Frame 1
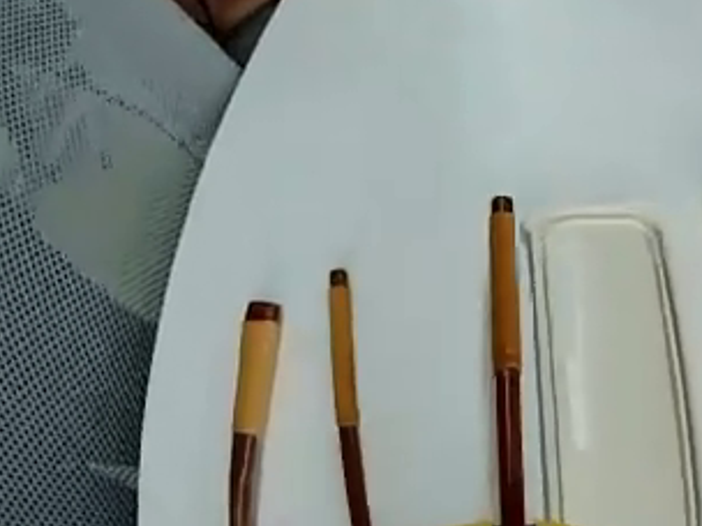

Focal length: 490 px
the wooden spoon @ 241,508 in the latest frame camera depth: 166 mm
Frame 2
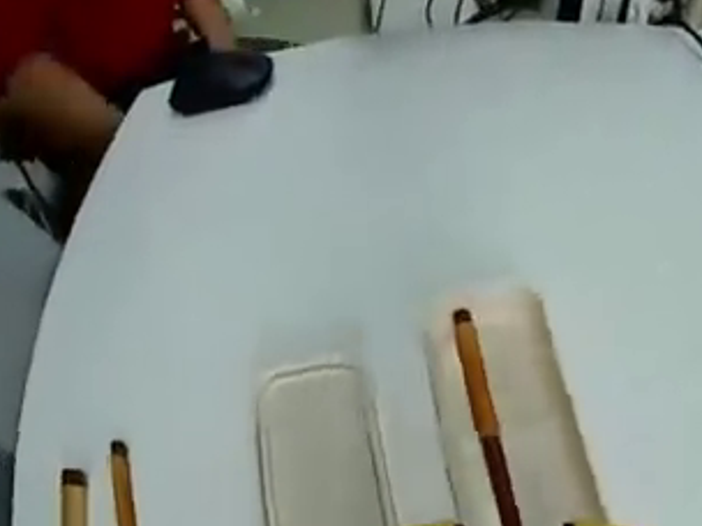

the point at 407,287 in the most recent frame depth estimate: 246 mm
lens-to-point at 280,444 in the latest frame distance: 206 mm
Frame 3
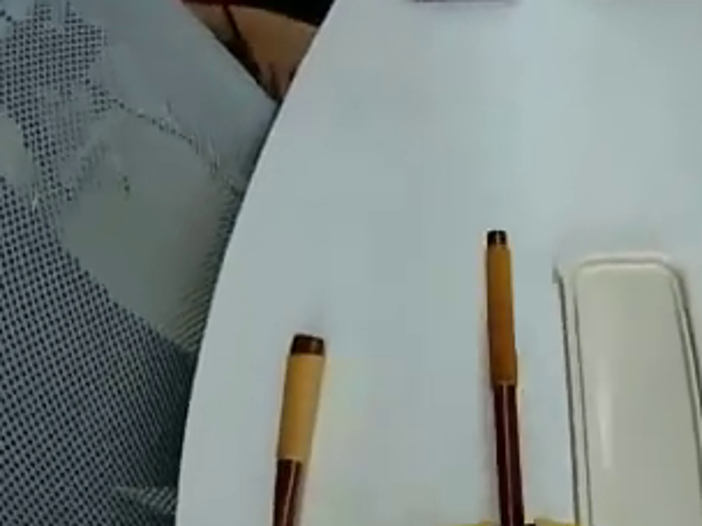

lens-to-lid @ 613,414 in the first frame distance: 149 mm
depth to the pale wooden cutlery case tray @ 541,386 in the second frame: 191 mm
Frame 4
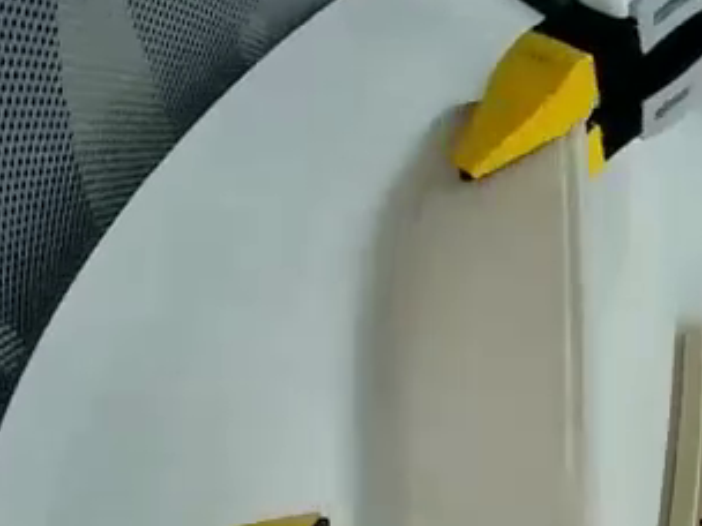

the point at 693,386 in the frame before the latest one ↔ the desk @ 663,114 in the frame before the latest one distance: 169 mm
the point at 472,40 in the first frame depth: 262 mm
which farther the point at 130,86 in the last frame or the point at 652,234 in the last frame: the point at 652,234 in the last frame
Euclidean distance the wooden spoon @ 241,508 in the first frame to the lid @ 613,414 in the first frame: 143 mm
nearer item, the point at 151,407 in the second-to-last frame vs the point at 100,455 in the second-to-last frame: the point at 100,455 in the second-to-last frame
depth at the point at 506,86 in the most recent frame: 129 mm
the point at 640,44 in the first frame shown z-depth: 232 mm
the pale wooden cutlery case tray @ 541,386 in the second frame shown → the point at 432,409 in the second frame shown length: 48 mm
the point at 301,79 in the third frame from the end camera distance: 407 mm
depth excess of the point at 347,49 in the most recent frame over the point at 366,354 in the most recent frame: 81 mm
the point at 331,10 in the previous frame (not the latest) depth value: 392 mm
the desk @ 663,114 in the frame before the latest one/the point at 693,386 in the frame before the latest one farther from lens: the desk @ 663,114 in the frame before the latest one
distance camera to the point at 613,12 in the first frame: 252 mm
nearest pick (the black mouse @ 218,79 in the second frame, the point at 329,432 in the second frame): the point at 329,432 in the second frame
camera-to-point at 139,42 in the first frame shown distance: 250 mm
